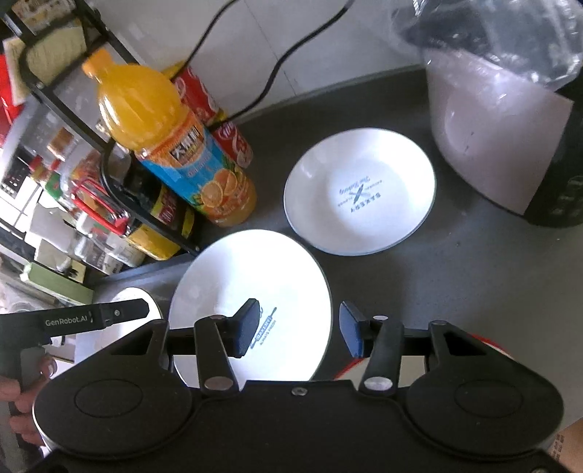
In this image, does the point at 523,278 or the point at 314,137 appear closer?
the point at 523,278

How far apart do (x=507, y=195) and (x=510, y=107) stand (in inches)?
4.01

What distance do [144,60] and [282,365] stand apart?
0.445 m

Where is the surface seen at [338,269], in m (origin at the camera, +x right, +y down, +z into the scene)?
(0.044, 0.033, 0.293)

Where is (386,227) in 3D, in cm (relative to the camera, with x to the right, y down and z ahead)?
(9.5, -1.2, 28.5)

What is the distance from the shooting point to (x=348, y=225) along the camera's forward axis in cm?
30.5

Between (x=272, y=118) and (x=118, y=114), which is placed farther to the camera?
(x=272, y=118)

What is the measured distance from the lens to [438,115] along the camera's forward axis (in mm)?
243

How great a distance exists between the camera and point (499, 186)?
0.205m

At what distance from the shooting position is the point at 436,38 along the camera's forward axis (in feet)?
0.432

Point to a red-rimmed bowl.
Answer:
(352, 366)

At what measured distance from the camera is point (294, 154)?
39.7cm

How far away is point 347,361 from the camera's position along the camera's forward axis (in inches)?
9.62

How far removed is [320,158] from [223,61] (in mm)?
203

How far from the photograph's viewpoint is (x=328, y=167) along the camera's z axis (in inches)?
13.53

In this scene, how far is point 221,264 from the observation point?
0.326m

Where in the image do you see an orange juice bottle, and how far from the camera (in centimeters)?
[175,146], 24.2 centimeters

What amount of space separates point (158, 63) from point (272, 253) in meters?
0.326

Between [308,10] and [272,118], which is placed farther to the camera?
[272,118]
